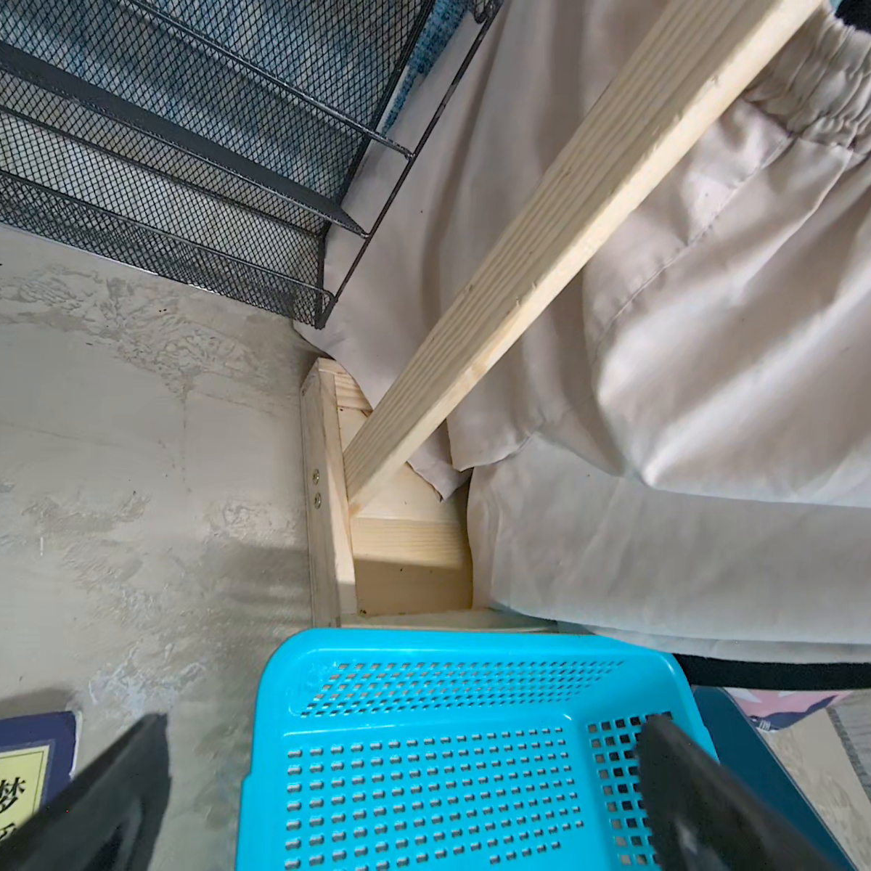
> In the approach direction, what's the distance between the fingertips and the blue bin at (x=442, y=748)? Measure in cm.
The blue bin at (x=442, y=748): 16.2 cm.
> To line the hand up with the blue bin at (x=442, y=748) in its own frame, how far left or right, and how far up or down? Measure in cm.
Go 2.3 cm right and 28.3 cm down.
